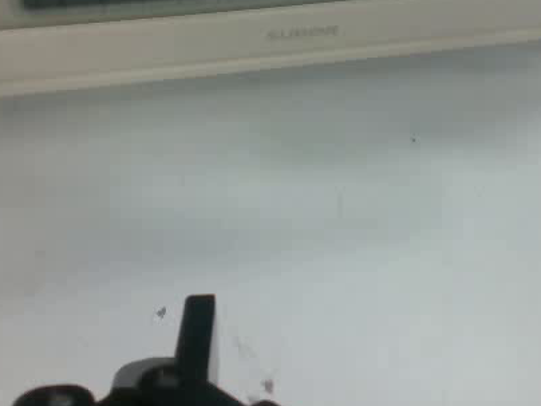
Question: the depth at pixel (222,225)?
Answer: around 485 mm

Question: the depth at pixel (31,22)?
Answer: around 432 mm

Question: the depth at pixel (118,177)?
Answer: around 491 mm

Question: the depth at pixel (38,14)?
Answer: around 428 mm

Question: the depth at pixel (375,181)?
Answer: around 512 mm

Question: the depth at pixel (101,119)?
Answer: around 508 mm

